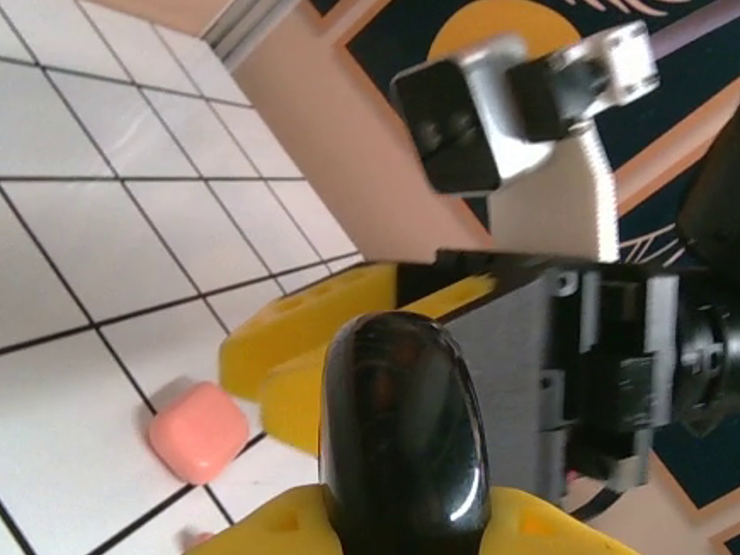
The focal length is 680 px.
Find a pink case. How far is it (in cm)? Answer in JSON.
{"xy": [196, 429], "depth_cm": 34.3}
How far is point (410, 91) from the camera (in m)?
0.201
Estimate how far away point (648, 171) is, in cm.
70.5
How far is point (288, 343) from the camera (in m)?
0.198
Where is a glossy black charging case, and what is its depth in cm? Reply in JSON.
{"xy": [404, 470], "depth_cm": 7.6}
